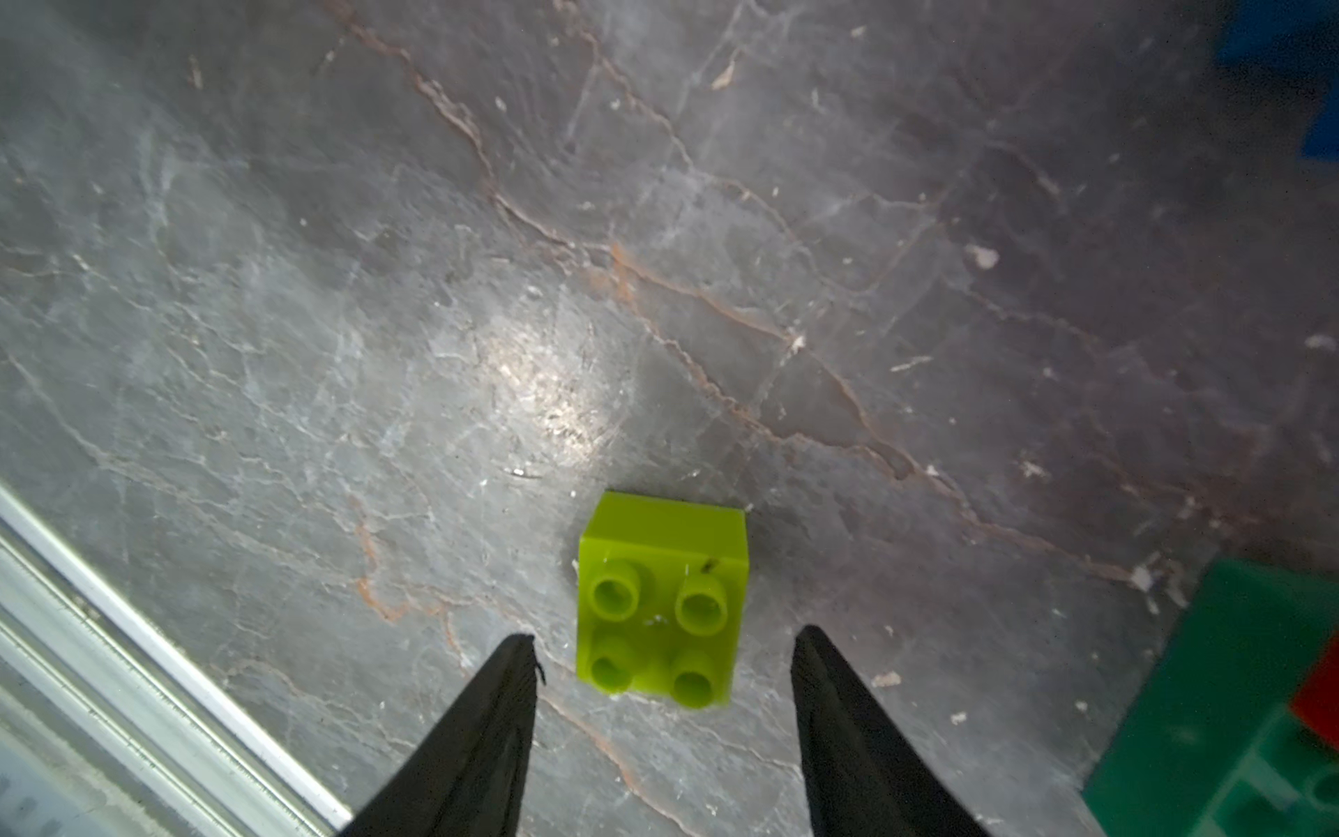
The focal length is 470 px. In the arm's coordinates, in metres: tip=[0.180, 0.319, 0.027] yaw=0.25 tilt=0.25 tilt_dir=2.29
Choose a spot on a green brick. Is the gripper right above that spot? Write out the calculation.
Green brick: pixel (662, 585)
Going straight down, the gripper lands at: (662, 674)
Error right in the picture ≈ 0.000 m
Error up in the picture ≈ 0.021 m
Picture right, in the arm's axes = (cos(yaw), sin(yaw)) = (cos(0.25), sin(0.25)) = (0.969, 0.247)
Picture up, in the arm's axes = (-sin(yaw), cos(yaw)) = (-0.247, 0.969)
Move = error right × picture right + error up × picture up = 0.000 × (0.969, 0.247) + 0.021 × (-0.247, 0.969) = (-0.005, 0.020) m
Goal = tip + move = (0.180, 0.319) + (-0.005, 0.020) = (0.175, 0.339) m
Distance to move = √((-0.005)² + 0.020²) = 0.021 m
Lined up (within 0.02 m)? 0.021 ≥ 0.02, so no
